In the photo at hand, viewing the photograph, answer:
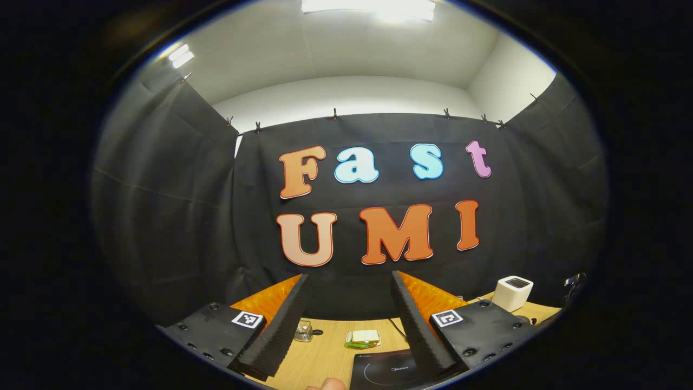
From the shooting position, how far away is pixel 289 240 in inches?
34.43

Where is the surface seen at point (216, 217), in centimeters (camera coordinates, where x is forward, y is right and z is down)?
(73.3, -69.1, 11.6)

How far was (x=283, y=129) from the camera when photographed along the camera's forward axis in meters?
1.099

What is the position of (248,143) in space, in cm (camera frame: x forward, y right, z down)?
(104.8, -69.7, -44.9)

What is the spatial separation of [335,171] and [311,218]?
322 millimetres

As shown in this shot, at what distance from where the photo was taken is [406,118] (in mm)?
1008

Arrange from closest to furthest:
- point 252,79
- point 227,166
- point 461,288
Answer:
1. point 461,288
2. point 227,166
3. point 252,79

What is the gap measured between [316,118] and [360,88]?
1.491 metres

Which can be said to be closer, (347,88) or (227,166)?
(227,166)

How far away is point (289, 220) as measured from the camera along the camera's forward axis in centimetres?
90.4

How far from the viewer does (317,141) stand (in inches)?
40.55

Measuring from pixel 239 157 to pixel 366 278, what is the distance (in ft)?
3.830

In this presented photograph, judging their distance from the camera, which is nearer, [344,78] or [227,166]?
[227,166]

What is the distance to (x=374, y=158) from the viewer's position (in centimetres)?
94.9

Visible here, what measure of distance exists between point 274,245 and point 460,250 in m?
1.050

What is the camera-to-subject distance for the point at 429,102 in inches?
74.51

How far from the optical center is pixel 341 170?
953 mm
